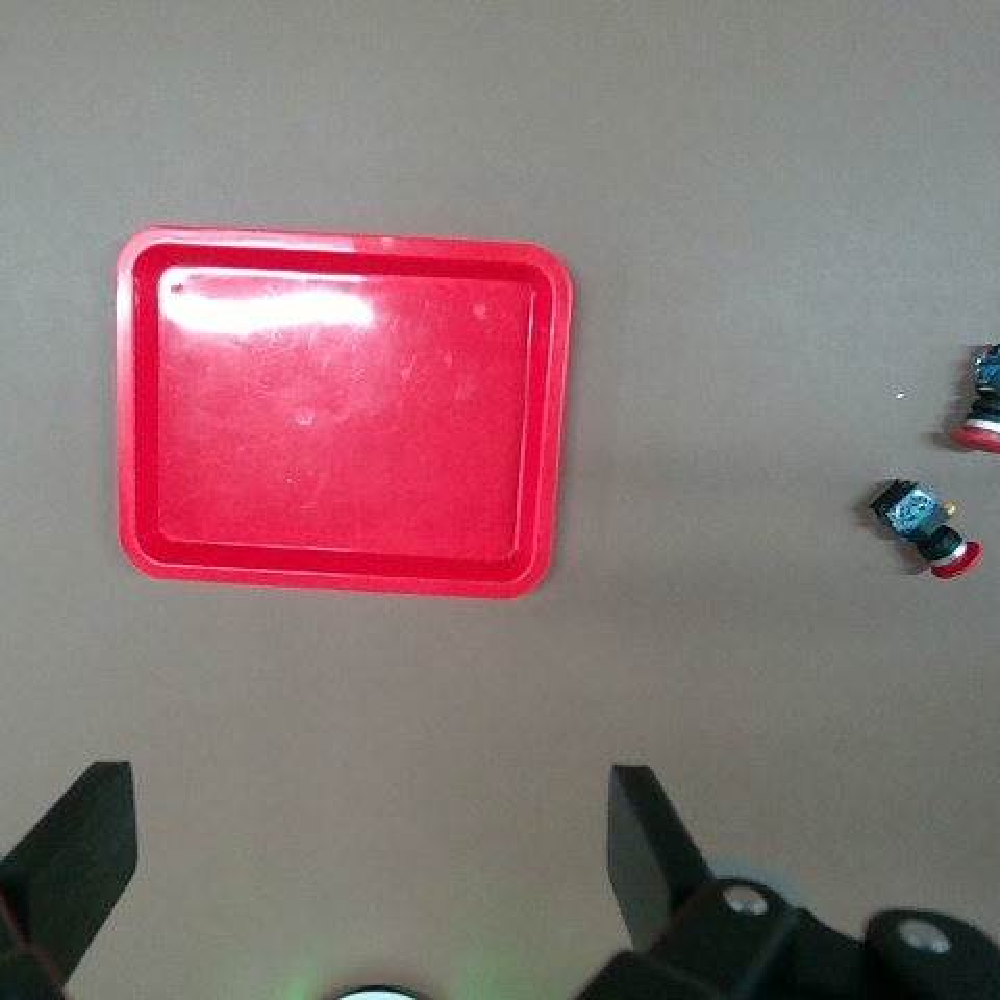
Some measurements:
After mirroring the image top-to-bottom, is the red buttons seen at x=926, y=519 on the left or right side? right
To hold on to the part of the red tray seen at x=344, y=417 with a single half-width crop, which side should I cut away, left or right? right
